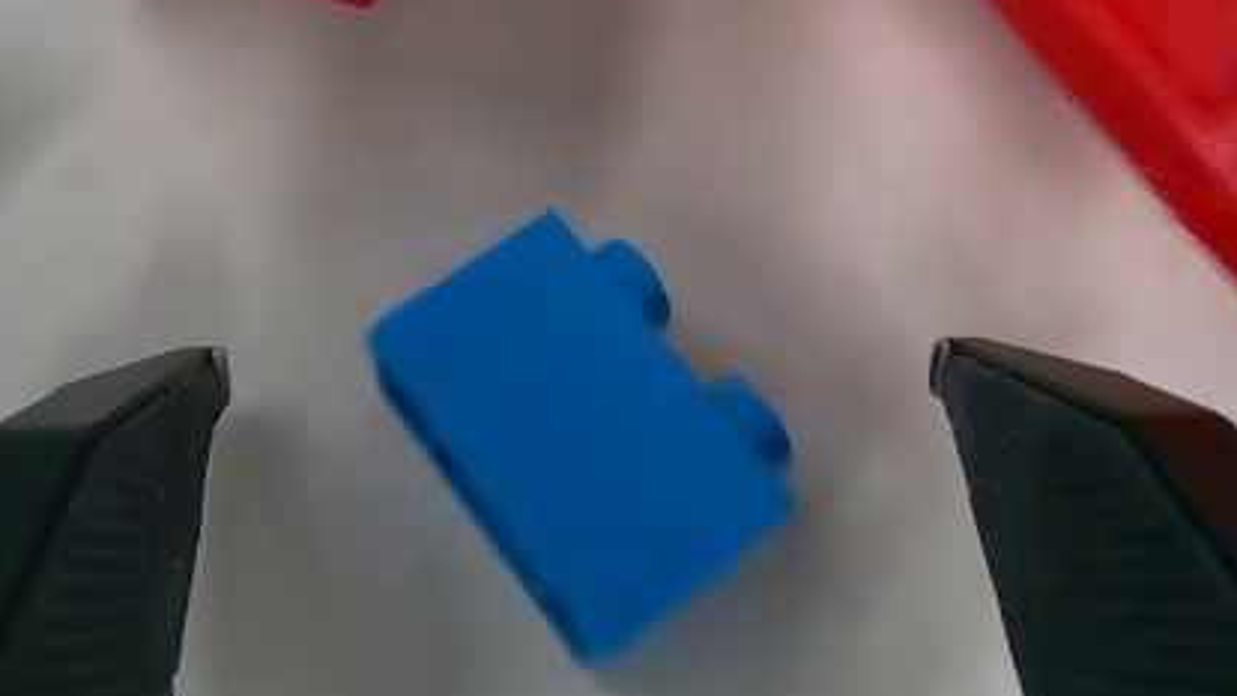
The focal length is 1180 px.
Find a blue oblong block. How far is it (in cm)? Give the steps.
Location: (590, 431)
Edges: (472, 257), (709, 583)
Size in pixels = sqrt((709 - 472)^2 + (583 - 257)^2) = 403 px
True size ≈ 3.2 cm
Distance = focal length * true size / size in pixels = 1180 * 3.2 / 403 = 9.4 cm
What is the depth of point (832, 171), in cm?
12.2
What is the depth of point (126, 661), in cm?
7.7
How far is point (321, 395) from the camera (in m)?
0.111
